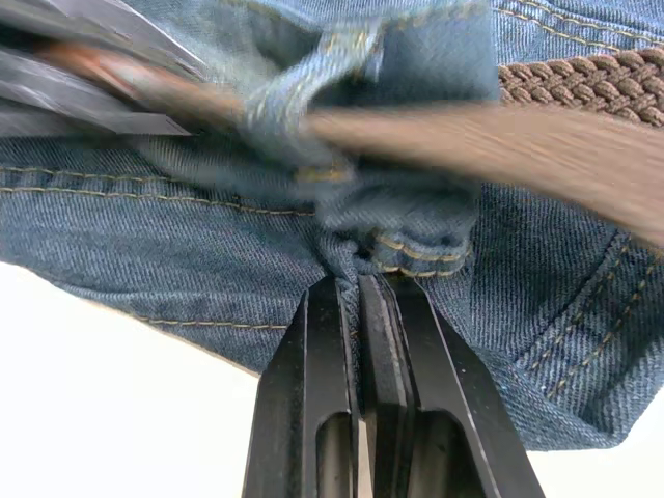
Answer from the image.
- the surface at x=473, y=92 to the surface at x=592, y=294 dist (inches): 2
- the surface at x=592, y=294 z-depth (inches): 4
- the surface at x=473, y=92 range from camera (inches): 3
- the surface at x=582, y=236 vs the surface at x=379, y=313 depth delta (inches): 1
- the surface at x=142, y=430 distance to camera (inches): 4
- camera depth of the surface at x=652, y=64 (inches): 3
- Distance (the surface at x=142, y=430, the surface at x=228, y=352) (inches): 1
